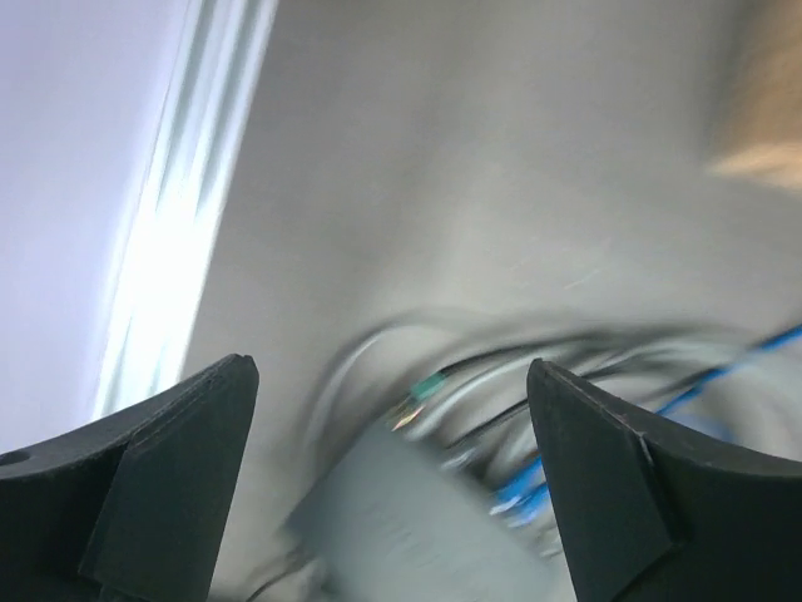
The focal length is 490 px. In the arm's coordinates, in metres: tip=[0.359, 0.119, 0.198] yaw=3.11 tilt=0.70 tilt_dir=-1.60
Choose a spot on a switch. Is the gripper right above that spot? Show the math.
Switch: at (401, 519)
Spot straight below the gripper: (393, 281)
Error right in the picture ~ 0.006 m
Error up in the picture ~ -0.159 m
Picture right, in the arm's axes = (cos(yaw), sin(yaw)) = (cos(3.11), sin(3.11)) = (-1.000, 0.032)
Picture up, in the arm's axes = (-sin(yaw), cos(yaw)) = (-0.032, -1.000)
Move = error right * picture right + error up * picture up = 0.006 * (-1.000, 0.032) + (-0.159) * (-0.032, -1.000) = (-0.001, 0.159) m
Target = tip + move = (0.359, 0.119) + (-0.001, 0.159) = (0.358, 0.278) m
Length of the move = sqrt((-0.001)**2 + 0.159**2) = 0.159 m
Lined up (within 0.02 m)? 0.159 >= 0.02, so no
